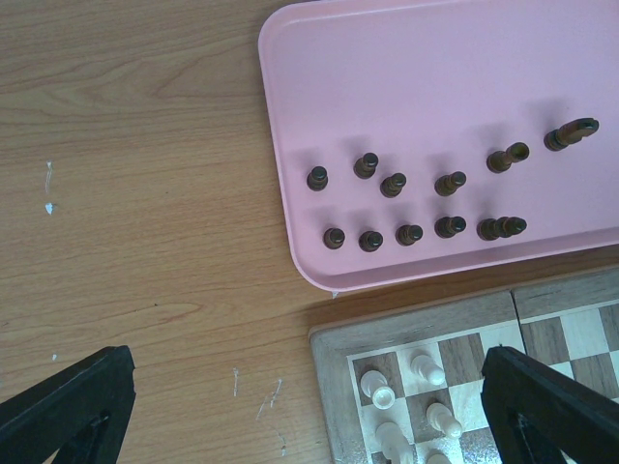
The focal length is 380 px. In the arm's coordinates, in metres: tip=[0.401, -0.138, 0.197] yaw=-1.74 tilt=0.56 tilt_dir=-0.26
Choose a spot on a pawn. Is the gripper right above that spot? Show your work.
Pawn: pixel (441, 420)
Going straight down, the gripper lands at: (295, 312)
Gap right in the image ~ 0.092 m
Gap up in the image ~ -0.065 m
Image right, in the arm's axes = (cos(yaw), sin(yaw)) = (cos(-1.74), sin(-1.74)) = (-0.168, -0.986)
Image up, in the arm's axes = (-sin(yaw), cos(yaw)) = (0.986, -0.168)
Move = gap right * image right + gap up * image up = 0.092 * (-0.168, -0.986) + (-0.065) * (0.986, -0.168) = (-0.080, -0.080) m
New position = tip + move = (0.401, -0.138) + (-0.080, -0.080) = (0.321, -0.218) m
Distance to move = sqrt((-0.080)**2 + (-0.080)**2) = 0.113 m
Lined up (within 0.02 m)? 0.113 >= 0.02, so no
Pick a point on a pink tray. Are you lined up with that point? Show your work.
Pink tray: pixel (432, 84)
Going straight down, the gripper lands at: (295, 312)
Gap right in the image ~ 0.108 m
Gap up in the image ~ 0.176 m
Image right, in the arm's axes = (cos(yaw), sin(yaw)) = (cos(-1.74), sin(-1.74)) = (-0.168, -0.986)
Image up, in the arm's axes = (-sin(yaw), cos(yaw)) = (0.986, -0.168)
Move = gap right * image right + gap up * image up = 0.108 * (-0.168, -0.986) + 0.176 * (0.986, -0.168) = (0.155, -0.136) m
New position = tip + move = (0.401, -0.138) + (0.155, -0.136) = (0.556, -0.274) m
Distance to move = sqrt(0.155**2 + (-0.136)**2) = 0.206 m
Lined up (within 0.02 m)? 0.206 >= 0.02, so no
